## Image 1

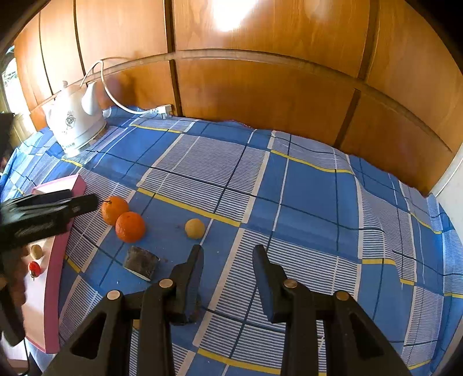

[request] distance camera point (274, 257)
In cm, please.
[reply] 19.7 cm.
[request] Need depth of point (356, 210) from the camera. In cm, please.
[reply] 22.1 cm.
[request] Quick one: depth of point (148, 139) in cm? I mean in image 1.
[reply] 33.1 cm.
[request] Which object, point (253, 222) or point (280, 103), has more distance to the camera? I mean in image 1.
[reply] Point (280, 103).
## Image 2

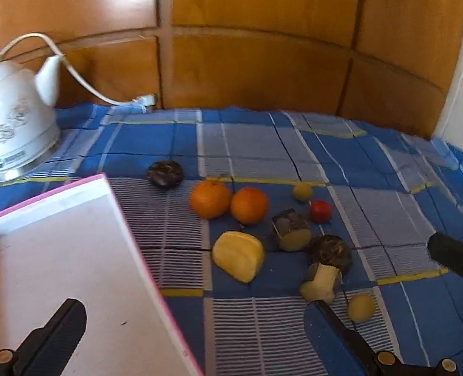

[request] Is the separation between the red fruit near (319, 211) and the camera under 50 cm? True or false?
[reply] True.
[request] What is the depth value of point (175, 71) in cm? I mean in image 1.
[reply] 31.4 cm.
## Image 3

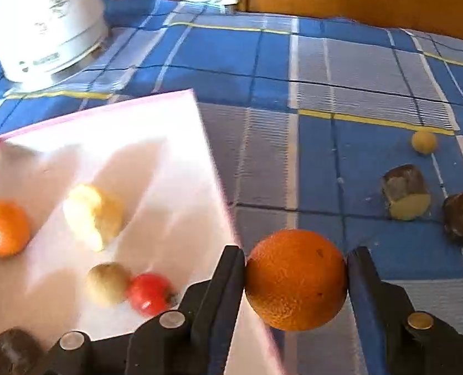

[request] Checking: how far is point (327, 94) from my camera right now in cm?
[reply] 32.3 cm.
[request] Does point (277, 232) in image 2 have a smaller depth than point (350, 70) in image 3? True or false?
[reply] True.
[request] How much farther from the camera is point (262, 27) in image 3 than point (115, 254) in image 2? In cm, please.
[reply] 19.3 cm.
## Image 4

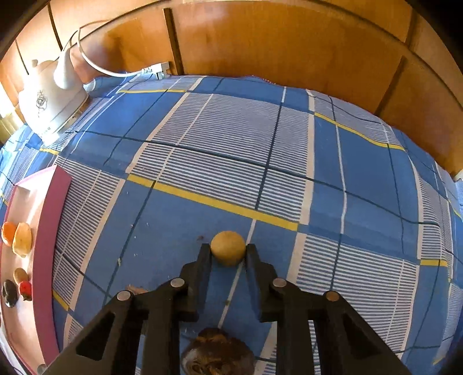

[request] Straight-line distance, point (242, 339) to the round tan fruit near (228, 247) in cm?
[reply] 7.2 cm.
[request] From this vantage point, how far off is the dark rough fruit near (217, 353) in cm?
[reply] 7.8 cm.
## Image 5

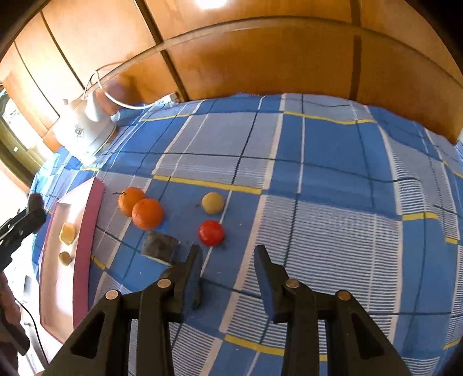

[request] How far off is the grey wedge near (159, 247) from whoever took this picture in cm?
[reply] 16.2 cm.
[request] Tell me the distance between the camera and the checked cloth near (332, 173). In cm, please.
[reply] 18.6 cm.
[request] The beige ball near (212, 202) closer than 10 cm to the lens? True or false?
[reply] False.
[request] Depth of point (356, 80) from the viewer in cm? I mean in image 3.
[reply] 33.9 cm.
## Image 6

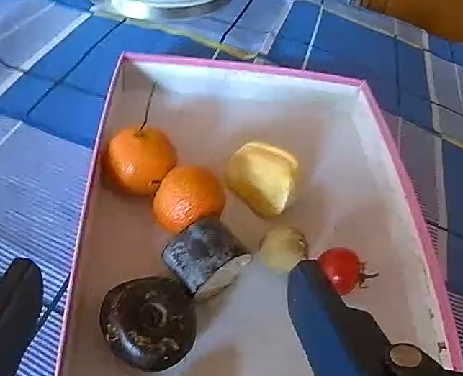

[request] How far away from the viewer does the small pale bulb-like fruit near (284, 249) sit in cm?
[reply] 22.6 cm.
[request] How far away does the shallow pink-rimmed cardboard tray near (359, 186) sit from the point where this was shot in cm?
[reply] 29.6 cm.
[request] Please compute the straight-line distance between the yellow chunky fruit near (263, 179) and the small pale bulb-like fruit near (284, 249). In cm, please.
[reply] 4.9 cm.
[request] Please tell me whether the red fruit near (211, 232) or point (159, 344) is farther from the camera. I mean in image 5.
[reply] The red fruit near (211, 232).
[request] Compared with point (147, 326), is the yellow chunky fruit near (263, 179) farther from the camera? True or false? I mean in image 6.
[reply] True.
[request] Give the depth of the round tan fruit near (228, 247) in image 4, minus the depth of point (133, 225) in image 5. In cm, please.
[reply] -10.8 cm.
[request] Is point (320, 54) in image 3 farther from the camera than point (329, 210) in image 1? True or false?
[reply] True.
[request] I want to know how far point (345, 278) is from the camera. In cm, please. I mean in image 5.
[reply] 13.0 cm.
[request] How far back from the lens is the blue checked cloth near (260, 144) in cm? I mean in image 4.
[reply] 17.1 cm.
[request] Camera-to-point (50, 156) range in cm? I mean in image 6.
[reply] 26.5 cm.
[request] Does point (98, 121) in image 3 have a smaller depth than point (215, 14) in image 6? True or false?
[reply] True.
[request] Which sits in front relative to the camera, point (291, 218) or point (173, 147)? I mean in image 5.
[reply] Point (291, 218).
